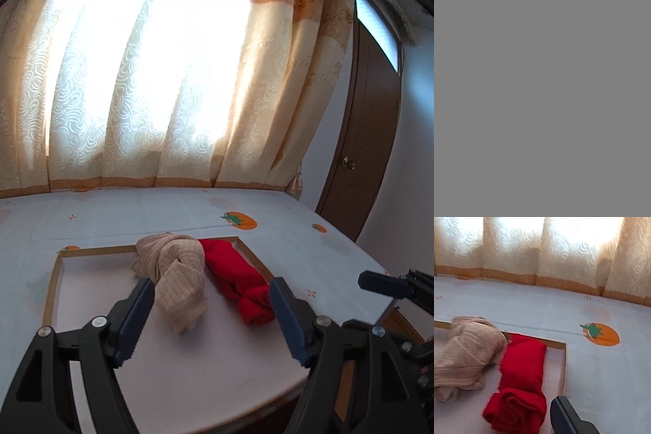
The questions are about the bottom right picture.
What distance is the rolled red underwear at column 521, row 392 from the camera at? Answer: about 221 mm
Could you work out the distance between the point at column 473, row 430 and the rolled beige underwear at column 465, row 359? Answer: about 82 mm
Tell me the distance from the viewpoint to the rolled beige underwear at column 465, row 359. Answer: about 250 mm
Distance, the point at column 540, row 416 to the rolled red underwear at column 521, row 392? Answer: about 32 mm
I need to know: is the point at column 579, row 374 over 230 mm from the camera? Answer: yes
Which has the larger distance to the camera, the point at column 540, row 416 or the point at column 434, row 312? Answer: the point at column 434, row 312
